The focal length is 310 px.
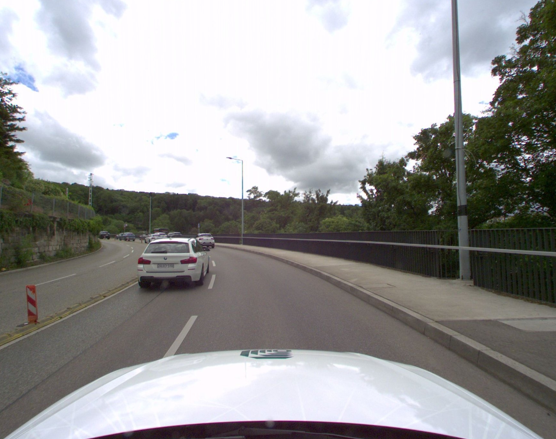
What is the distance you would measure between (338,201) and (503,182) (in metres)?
18.3

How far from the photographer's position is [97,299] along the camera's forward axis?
7.21 metres

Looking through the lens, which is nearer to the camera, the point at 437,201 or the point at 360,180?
the point at 437,201

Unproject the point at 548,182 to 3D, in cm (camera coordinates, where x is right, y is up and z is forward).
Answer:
(756, 101, 923)

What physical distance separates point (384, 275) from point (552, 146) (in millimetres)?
5660

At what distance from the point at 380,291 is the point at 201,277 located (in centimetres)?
495

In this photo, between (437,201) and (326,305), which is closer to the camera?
(326,305)

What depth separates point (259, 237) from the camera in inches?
1252

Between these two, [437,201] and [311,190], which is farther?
[311,190]

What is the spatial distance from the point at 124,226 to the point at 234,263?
223 ft

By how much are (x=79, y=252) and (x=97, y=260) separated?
16.8 ft

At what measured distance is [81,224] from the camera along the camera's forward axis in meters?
22.7

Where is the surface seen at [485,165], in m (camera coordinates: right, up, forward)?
(8.43, 2.15, 13.34)

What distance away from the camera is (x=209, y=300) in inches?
280

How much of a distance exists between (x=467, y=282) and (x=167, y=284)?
7.38 m

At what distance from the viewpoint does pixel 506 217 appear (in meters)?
13.7

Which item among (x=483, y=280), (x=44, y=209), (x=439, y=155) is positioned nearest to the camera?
(x=483, y=280)

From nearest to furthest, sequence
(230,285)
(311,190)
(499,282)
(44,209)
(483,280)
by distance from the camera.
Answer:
(499,282) < (483,280) < (230,285) < (44,209) < (311,190)

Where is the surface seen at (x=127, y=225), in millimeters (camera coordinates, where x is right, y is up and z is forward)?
(-36836, -1575, 74358)

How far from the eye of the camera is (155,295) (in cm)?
782

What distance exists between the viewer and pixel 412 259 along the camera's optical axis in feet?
32.6

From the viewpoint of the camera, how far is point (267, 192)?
4803 cm

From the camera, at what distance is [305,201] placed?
30.9 m
